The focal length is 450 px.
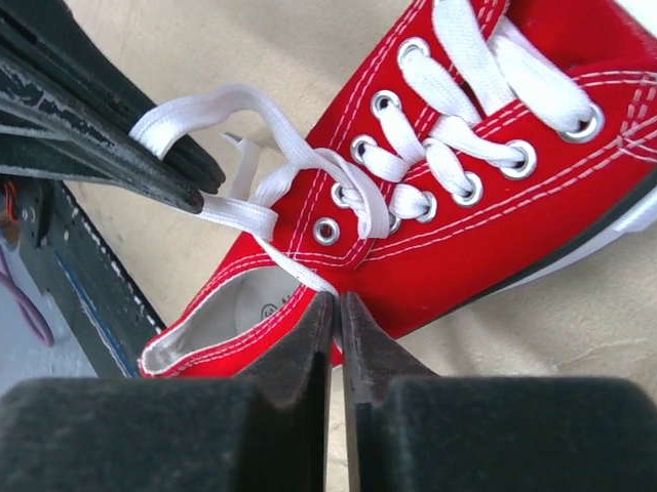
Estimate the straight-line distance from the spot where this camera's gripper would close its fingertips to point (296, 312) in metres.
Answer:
0.020

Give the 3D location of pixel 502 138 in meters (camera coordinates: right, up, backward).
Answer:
(0.044, 0.027, -0.113)

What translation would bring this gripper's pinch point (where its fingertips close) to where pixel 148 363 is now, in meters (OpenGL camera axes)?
(-0.077, -0.031, -0.036)

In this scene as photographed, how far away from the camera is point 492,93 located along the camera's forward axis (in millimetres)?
114

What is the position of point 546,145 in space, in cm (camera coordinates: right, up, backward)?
(5.2, 2.4, -10.6)

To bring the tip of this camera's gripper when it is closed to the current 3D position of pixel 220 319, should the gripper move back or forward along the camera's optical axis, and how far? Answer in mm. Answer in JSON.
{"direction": "forward", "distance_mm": 34}

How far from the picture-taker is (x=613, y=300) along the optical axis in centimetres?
13.8

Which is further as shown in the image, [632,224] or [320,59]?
[320,59]

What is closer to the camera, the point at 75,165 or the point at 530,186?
the point at 530,186

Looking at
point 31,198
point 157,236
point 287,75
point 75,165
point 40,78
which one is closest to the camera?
point 40,78

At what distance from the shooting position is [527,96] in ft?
0.344

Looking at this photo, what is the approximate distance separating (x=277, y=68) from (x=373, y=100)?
0.325ft

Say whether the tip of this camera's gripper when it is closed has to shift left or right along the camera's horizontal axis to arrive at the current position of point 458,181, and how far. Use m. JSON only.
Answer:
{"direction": "right", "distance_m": 0.033}

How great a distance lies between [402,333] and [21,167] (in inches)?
5.09

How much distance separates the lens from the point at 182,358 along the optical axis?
183mm

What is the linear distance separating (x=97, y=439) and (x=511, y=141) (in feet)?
0.356

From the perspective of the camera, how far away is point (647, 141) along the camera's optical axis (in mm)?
97

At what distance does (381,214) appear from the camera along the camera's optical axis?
13.8 centimetres

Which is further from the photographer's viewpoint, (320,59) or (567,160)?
(320,59)

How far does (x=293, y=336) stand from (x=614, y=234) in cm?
8.8

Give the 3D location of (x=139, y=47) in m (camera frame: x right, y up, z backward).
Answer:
(-0.120, 0.126, -0.287)

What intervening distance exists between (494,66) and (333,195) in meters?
0.062

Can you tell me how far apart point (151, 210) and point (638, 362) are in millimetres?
283

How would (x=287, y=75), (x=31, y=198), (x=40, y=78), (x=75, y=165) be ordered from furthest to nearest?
(x=31, y=198) → (x=287, y=75) → (x=75, y=165) → (x=40, y=78)

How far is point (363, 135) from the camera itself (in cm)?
13.8

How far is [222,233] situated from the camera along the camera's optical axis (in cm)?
26.1

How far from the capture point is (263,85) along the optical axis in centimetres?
22.2
